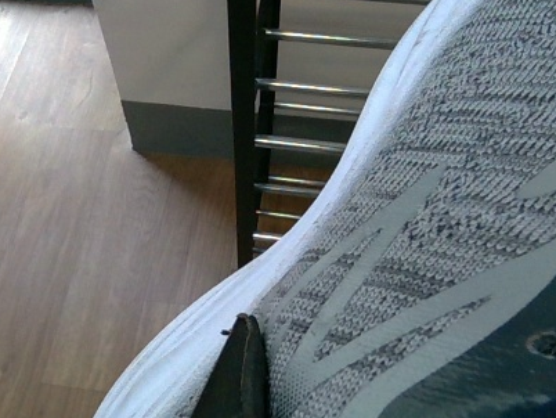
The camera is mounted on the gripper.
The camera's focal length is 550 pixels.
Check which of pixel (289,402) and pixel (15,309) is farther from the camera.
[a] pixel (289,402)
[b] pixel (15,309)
b
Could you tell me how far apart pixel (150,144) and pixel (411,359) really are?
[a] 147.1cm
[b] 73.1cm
b
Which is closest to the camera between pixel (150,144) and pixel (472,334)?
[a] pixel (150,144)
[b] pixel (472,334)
b
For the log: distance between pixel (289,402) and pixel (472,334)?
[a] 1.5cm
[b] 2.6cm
b
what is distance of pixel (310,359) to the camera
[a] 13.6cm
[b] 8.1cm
b
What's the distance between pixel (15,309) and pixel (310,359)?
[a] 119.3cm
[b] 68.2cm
b
